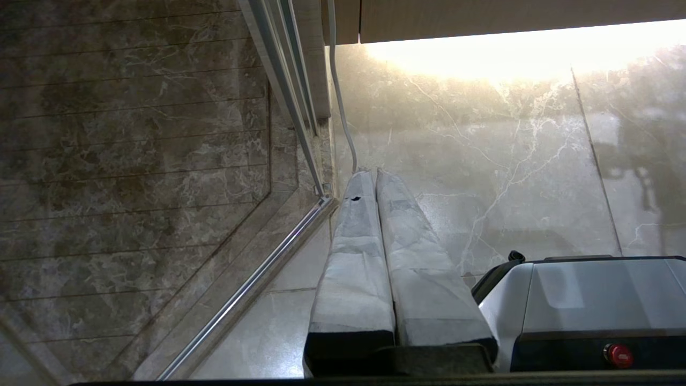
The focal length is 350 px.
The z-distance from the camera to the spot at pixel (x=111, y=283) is 66 cm.
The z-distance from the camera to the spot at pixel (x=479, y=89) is 77 cm.
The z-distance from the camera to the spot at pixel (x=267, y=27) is 23 cm.
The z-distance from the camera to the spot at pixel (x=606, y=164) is 73 cm.
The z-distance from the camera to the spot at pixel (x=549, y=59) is 78 cm.
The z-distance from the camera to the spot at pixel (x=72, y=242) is 68 cm.
